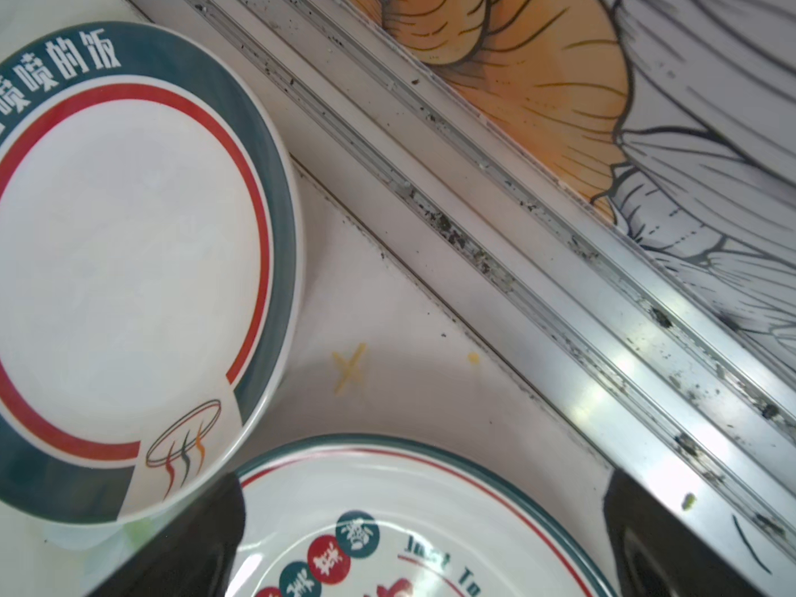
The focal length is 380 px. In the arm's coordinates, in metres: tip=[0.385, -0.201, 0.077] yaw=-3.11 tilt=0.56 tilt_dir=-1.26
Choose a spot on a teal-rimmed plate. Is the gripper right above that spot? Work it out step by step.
Teal-rimmed plate: at (102, 254)
Spot straight below the gripper: (453, 411)
Error right in the picture ≈ -0.177 m
Error up in the picture ≈ 0.065 m
Picture right, in the arm's axes = (cos(yaw), sin(yaw)) = (cos(-3.11), sin(-3.11)) = (-1.000, -0.032)
Picture up, in the arm's axes = (-sin(yaw), cos(yaw)) = (0.032, -1.000)
Move = error right × picture right + error up × picture up = -0.177 × (-1.000, -0.032) + 0.065 × (0.032, -1.000) = (0.179, -0.059) m
Goal = tip + move = (0.385, -0.201) + (0.179, -0.059) = (0.564, -0.260) m
Distance to move = √(0.179² + (-0.059)²) = 0.188 m
Lined up (within 0.02 m)? 0.188 ≥ 0.02, so no
